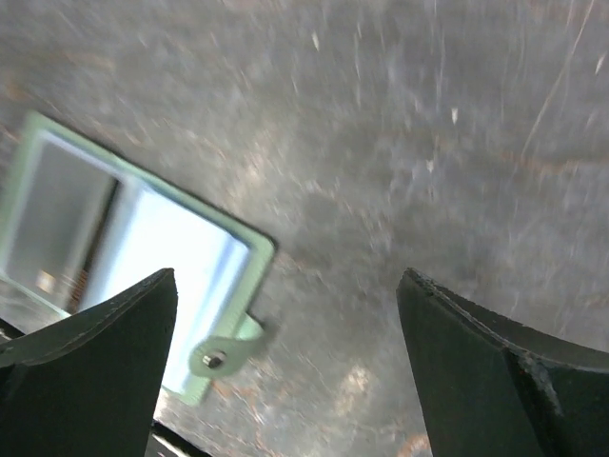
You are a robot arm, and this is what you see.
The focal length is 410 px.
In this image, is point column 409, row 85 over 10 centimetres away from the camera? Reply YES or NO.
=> YES
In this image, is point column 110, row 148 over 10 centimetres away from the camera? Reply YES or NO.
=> YES
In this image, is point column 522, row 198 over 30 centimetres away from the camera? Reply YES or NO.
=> NO
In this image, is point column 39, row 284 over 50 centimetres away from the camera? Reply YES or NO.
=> NO
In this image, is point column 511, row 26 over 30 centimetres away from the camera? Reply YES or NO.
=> NO
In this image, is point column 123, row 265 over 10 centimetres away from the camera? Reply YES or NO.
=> YES
